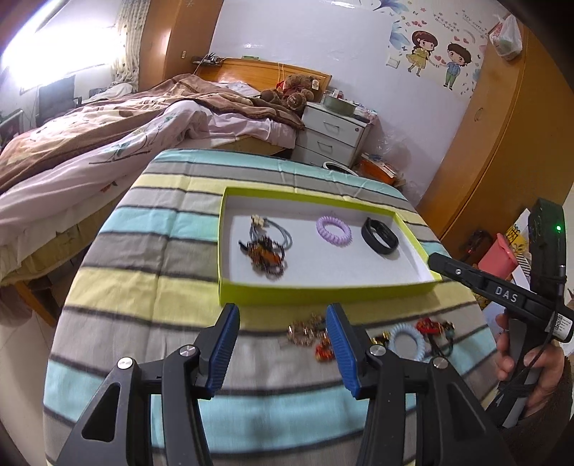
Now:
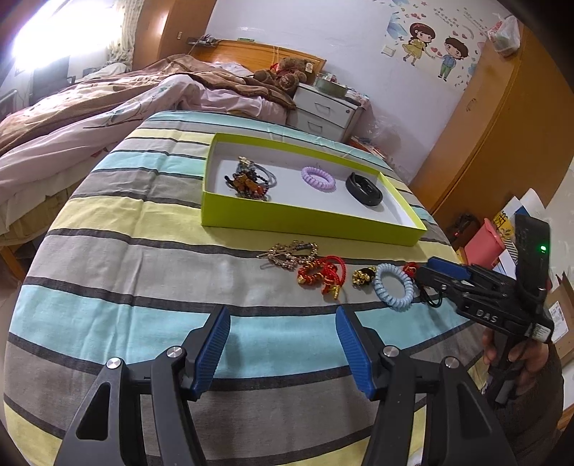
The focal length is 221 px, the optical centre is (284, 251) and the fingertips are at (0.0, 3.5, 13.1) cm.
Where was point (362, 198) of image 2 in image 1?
[378, 246]
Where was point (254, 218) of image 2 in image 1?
[272, 298]
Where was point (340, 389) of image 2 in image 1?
[350, 451]
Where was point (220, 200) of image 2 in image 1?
[237, 287]
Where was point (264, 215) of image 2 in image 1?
[281, 295]
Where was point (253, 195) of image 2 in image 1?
[269, 266]
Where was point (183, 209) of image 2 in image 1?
[199, 286]
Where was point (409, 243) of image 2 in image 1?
[423, 292]
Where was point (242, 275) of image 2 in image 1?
[263, 358]
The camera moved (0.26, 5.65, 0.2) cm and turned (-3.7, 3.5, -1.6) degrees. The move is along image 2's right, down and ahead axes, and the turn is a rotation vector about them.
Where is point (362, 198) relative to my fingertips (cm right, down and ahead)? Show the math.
Match in image 1: (378, 246)
Lens distortion: too large to triangulate
Estimated depth: about 29.8 cm
Right of the camera: about 11.3 cm
Down from the camera: about -7.7 cm
From the fingertips = (right, down, depth) - fingertips = (11.3, -7.7, 29.8) - (0.0, 3.5, 13.1) = (11.3, -11.2, 16.7) cm
Between the fingers? no
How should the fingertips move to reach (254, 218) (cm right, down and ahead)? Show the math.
Match in image 1: (272, 298)
Lens distortion: small
Without the rotation = (272, 298) rotated by (3.7, -3.5, 1.6) degrees = (258, 283)
Disparity in y = 283 - 218 = 65 px
Pixels from centre = 283 - 251 = 32 px
Depth = (focal length * move down - pixels from centre * move ahead) / disparity = (221 * 5.65 - 32 * 0.2) / 65 = (1248.65 - 6.4) / 65 = 1242.25 / 65 = 19.1 cm
Right of the camera = (x - centre x) * depth / focal length = (254 - 284) * 19.1 / 221 = -2.6 cm
Down from the camera = (y - centre y) * depth / focal length = (218 - 251) * 19.1 / 221 = -2.9 cm
From the fingertips = (right, down, depth) - fingertips = (-2.6, -2.9, 19.1) - (0.0, 3.5, 13.1) = (-2.6, -6.4, 6.0) cm
Between the fingers? no
